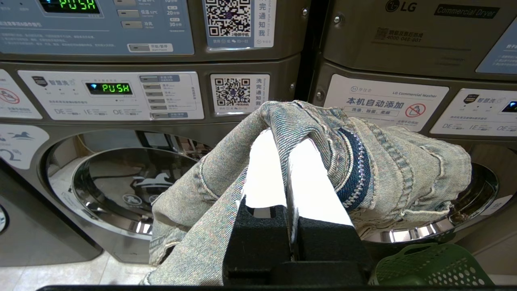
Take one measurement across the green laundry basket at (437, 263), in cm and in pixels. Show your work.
Actual span ≈ 35.9 cm
Edges: (377, 263), (479, 264)
Span in the image = √((479 − 377)² + (264 − 263)²) = 102 px
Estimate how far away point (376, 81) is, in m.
0.425
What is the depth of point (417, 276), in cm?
112.5
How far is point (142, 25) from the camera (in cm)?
35.8
